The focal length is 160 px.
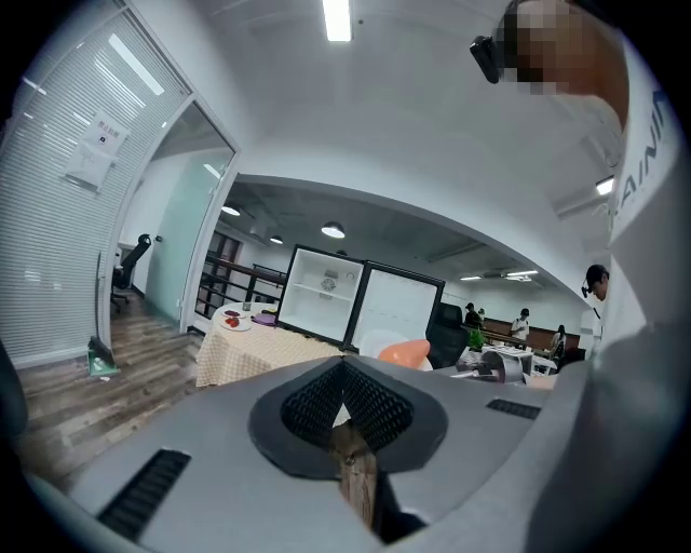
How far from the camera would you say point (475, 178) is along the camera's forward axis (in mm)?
1572

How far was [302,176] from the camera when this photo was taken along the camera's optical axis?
1.670 meters

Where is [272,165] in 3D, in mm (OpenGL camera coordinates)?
(-891, 1396, -1702)

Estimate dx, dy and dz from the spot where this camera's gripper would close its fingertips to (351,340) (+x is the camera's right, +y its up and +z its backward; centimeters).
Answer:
(2.5, -24.3, -62.6)

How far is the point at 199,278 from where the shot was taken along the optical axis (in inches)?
60.95

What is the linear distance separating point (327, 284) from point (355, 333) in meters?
0.387

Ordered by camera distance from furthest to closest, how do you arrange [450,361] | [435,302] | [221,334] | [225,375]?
[450,361], [435,302], [221,334], [225,375]

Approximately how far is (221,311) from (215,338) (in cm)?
24.8

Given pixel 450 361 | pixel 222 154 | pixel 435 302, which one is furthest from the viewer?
pixel 222 154

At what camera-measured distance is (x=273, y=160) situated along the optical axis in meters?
1.710

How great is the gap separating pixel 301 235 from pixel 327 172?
3.224m

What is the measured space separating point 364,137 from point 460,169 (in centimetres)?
127.9

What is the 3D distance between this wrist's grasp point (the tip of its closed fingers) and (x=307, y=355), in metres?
0.597

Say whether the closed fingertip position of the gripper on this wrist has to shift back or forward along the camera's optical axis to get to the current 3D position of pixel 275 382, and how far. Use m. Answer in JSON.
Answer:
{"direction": "back", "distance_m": 0.041}

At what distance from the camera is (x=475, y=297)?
4.284m

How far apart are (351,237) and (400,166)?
2958mm

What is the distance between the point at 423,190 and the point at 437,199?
0.615 feet

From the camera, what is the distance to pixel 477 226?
1.559 m

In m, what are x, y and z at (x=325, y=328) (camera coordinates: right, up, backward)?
(-0.106, -0.290, -0.895)

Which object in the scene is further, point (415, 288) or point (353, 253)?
point (353, 253)

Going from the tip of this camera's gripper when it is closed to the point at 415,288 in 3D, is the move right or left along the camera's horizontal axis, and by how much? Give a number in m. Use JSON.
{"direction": "right", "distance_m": 0.325}

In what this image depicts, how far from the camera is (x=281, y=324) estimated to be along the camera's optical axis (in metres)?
0.828

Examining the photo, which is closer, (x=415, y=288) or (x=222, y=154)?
(x=415, y=288)

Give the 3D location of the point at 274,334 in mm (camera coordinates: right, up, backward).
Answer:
(-335, -274, -729)

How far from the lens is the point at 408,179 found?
1613 mm

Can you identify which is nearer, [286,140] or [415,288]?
[415,288]

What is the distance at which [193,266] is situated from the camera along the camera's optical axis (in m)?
1.439
